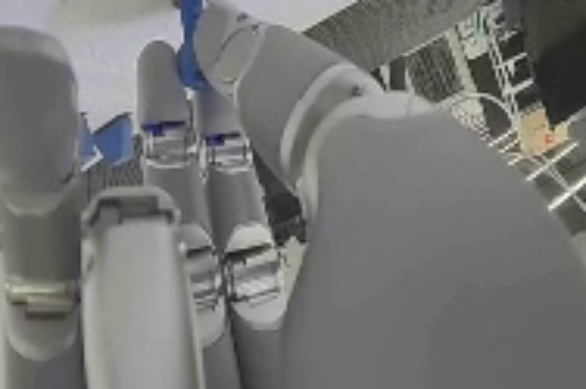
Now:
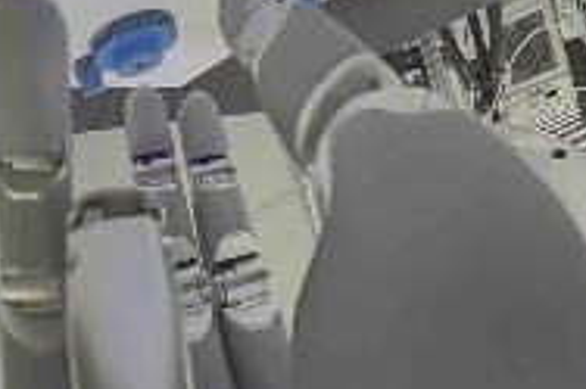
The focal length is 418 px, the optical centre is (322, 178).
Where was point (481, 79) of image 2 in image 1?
hidden
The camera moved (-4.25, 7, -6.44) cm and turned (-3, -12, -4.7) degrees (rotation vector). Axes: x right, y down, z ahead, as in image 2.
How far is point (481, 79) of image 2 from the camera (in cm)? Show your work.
In image 1: hidden, so can't triangulate
Depth ≈ 82.4 cm
